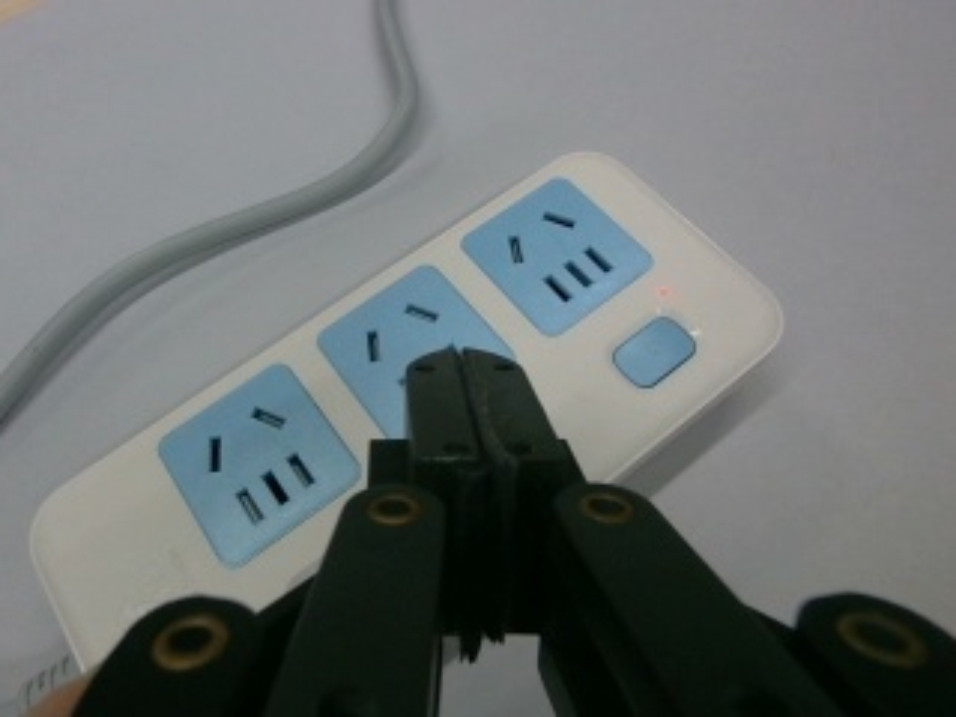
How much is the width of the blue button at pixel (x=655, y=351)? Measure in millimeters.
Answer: 11 mm.
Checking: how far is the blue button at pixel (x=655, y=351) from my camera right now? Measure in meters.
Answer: 0.144 m.
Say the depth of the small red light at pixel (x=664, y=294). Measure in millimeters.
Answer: 150 mm.
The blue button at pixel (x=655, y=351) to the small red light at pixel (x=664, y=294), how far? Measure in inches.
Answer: 0.6 in.
